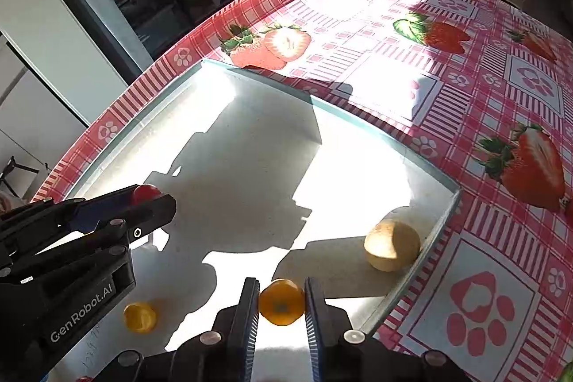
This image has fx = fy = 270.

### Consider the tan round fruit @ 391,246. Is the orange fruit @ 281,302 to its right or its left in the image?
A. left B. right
A

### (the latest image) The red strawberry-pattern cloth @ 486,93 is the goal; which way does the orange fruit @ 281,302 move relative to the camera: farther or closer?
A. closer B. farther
B

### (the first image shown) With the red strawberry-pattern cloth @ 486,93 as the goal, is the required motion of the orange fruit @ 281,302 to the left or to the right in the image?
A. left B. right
B

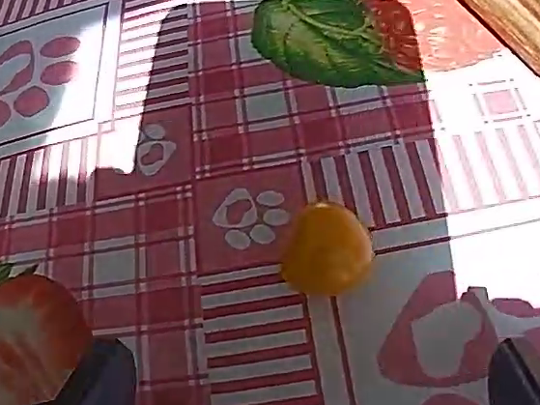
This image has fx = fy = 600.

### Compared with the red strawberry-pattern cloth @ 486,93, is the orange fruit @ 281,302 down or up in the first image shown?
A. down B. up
A

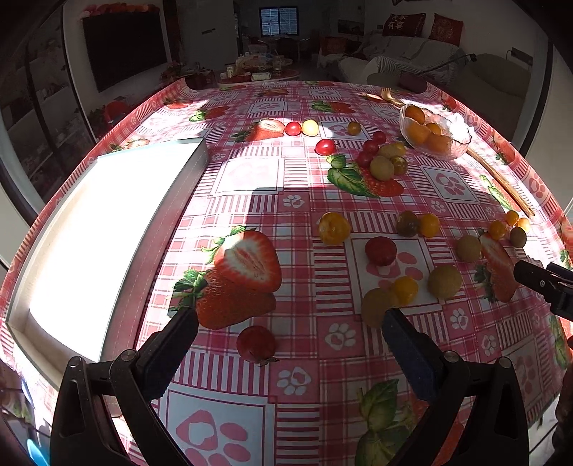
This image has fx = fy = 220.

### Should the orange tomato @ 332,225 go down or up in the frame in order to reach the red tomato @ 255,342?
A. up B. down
B

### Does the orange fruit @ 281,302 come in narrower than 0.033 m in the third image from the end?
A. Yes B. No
A

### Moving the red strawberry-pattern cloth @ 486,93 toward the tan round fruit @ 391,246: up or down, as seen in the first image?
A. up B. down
B

